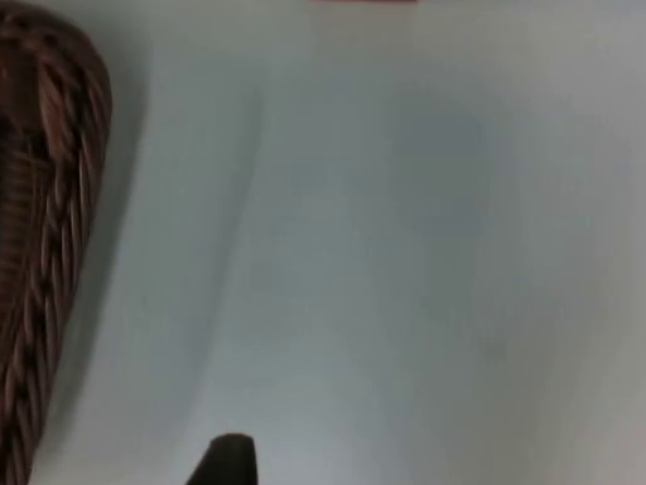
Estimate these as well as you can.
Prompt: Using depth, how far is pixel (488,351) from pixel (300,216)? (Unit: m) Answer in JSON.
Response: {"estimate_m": 0.093}

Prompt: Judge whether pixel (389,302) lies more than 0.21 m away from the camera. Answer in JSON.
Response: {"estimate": true}

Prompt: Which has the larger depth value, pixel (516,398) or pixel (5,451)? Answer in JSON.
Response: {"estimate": "pixel (516,398)"}

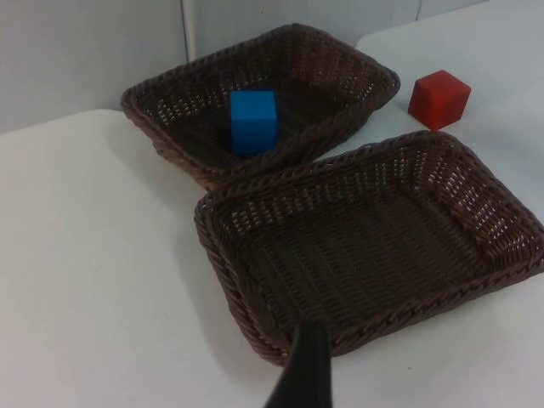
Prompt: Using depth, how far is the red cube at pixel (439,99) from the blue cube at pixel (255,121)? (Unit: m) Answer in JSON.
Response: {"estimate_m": 0.238}

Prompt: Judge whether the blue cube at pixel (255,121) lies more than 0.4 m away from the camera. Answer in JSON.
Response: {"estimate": true}

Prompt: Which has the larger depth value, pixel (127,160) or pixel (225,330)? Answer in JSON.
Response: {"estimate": "pixel (127,160)"}

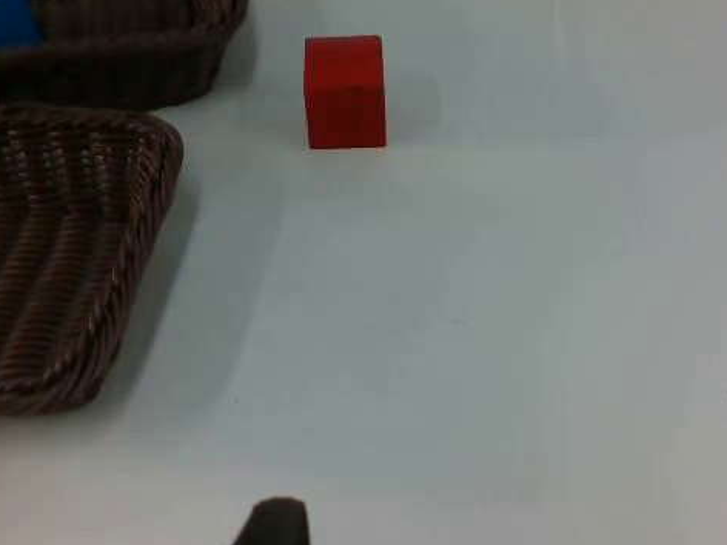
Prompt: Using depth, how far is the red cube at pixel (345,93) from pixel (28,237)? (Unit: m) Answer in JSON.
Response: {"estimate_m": 0.201}

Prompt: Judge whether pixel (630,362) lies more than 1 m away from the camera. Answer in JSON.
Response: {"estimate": false}

